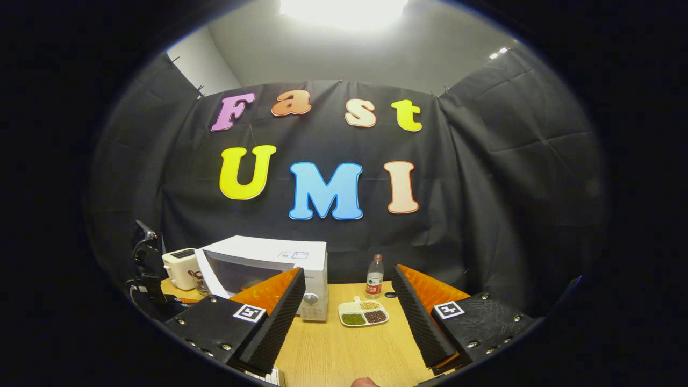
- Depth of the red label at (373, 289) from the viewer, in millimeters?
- Estimated at 563 mm.
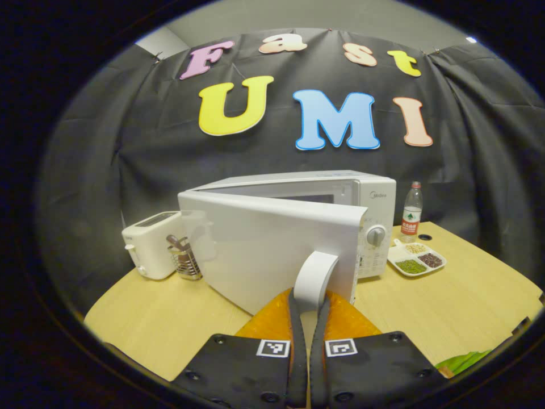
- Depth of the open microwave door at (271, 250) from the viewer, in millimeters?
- Estimated at 170 mm.
